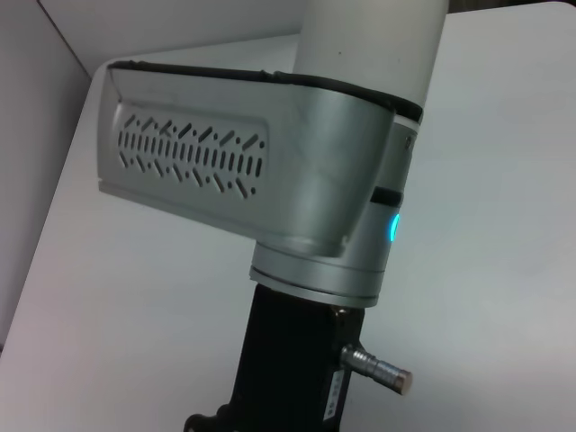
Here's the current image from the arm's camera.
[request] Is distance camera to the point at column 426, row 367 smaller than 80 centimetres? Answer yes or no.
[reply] Yes
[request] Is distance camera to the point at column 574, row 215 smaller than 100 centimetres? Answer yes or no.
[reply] Yes
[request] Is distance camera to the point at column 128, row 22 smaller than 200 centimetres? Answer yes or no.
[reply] Yes
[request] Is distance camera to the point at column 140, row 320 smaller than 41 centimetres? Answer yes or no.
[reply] No
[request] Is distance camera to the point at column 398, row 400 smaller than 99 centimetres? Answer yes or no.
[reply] Yes
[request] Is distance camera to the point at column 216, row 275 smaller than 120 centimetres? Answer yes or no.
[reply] Yes
